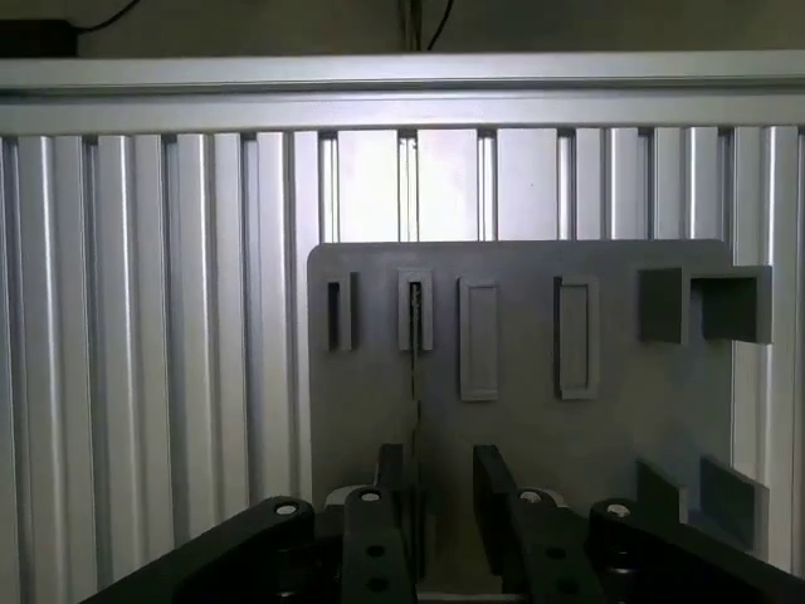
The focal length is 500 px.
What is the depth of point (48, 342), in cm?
25.0
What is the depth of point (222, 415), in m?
0.25
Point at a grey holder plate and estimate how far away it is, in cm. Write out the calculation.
Location: (569, 357)
Edge pixels: (311, 417), (730, 411)
Apparent size = √((730 - 311)² + (417 - 411)²) = 419 px
True size ≈ 20.7 cm
Depth = focal length × true size / apparent size = 500 × 20.7 / 419 = 24.7 cm
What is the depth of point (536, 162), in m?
0.25
